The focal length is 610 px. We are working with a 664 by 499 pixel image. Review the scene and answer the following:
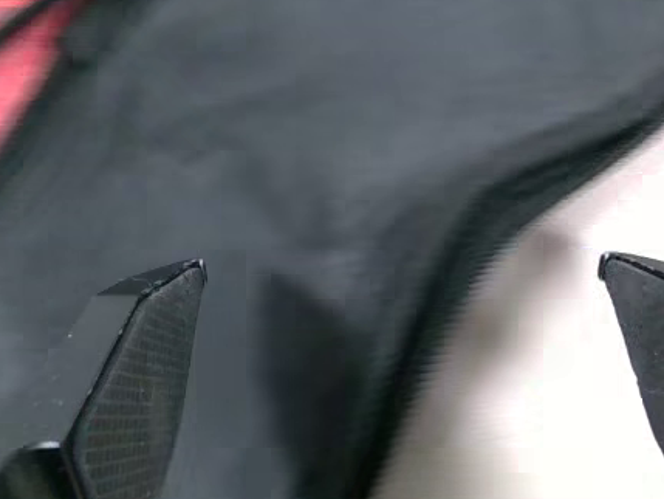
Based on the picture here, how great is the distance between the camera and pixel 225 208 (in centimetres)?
15.0

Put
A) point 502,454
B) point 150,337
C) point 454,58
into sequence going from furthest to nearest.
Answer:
point 454,58, point 502,454, point 150,337

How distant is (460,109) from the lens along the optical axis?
6.08 inches

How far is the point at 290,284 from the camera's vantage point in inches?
5.43

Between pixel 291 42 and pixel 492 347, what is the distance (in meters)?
0.101

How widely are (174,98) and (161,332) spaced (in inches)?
3.94

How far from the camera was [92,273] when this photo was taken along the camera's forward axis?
14.5 centimetres

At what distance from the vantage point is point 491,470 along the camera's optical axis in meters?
0.121

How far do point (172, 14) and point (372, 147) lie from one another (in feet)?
0.256

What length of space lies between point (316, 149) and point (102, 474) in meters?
0.105

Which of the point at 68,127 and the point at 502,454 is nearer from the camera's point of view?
the point at 502,454

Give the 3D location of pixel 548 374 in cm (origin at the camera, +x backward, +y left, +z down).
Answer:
(-12.7, -4.5, 2.6)

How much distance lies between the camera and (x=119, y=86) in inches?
6.65

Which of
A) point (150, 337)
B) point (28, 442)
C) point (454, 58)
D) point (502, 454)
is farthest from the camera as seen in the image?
point (454, 58)

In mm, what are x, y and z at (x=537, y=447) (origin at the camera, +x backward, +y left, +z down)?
(-122, -41, 39)

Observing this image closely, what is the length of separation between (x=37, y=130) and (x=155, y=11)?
5.0 cm

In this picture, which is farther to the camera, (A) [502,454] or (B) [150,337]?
(A) [502,454]

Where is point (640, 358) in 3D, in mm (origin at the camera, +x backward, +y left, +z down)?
(-95, -48, 17)

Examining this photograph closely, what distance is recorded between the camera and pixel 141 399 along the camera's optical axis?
7.5 cm

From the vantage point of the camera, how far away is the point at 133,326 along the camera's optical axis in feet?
0.242

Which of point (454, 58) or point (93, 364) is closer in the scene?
point (93, 364)

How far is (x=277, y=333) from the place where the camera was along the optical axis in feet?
0.433
